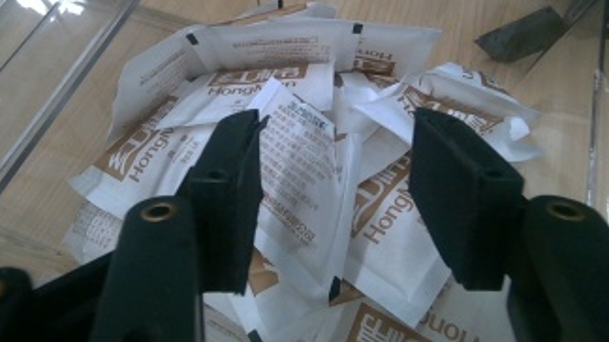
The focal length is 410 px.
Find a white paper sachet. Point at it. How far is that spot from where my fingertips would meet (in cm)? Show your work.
Where the fingertips would meet: at (332, 141), depth: about 11.2 cm
White paper sachet: at (305, 209), depth: about 12.7 cm
Forward = object depth - fingertip depth = 12.7 - 11.2 = 1.5 cm
Right of the fingertips: about -0.7 cm
Down from the fingertips: about 2.2 cm
Distance = sqrt(forward^2 + right^2 + down^2) = sqrt(1.5^2 + (-0.7)^2 + 2.2^2) = 2.8 cm
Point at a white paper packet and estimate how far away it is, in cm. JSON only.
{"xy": [224, 93], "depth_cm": 16.9}
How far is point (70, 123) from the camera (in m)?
0.165
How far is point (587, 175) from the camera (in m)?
0.104
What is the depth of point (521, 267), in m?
0.068
